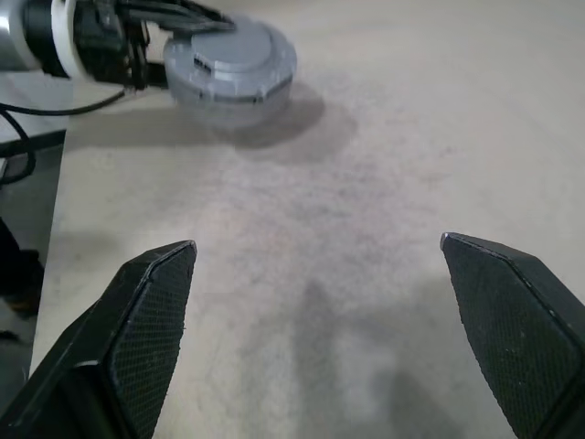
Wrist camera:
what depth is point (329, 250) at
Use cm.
around 22 centimetres
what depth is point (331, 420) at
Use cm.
around 16 centimetres
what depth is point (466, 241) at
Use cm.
around 9 centimetres
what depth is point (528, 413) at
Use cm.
around 6 centimetres
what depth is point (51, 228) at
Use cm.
around 24 centimetres
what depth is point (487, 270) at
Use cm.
around 8 centimetres
